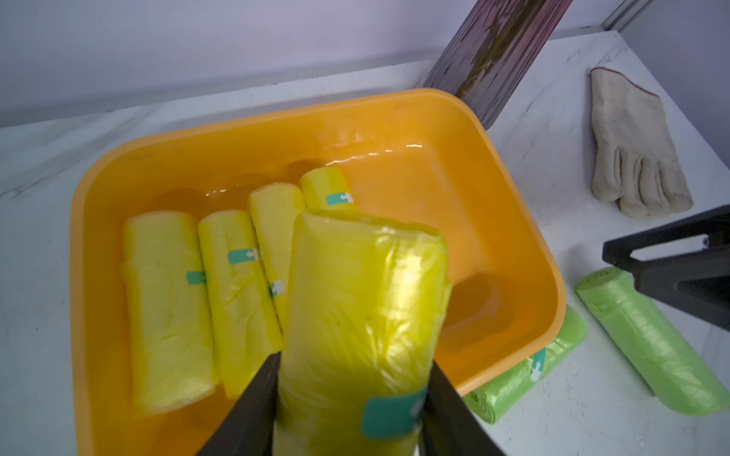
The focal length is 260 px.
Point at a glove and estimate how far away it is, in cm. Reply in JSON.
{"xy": [637, 174], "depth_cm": 35.7}
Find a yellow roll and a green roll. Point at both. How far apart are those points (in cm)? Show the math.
Yellow roll: at (247, 333), depth ≈ 18.6 cm
Green roll: at (614, 309), depth ≈ 26.3 cm
Offset in the image plane ≈ 34.5 cm
Depth offset = 26.3 − 18.6 = 7.7 cm
Straight-line distance = √(offset in the image plane² + depth offset²) = √(34.5² + 7.7²) = 35.3 cm
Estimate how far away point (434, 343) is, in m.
0.068
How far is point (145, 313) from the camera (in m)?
0.178
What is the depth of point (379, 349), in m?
0.062
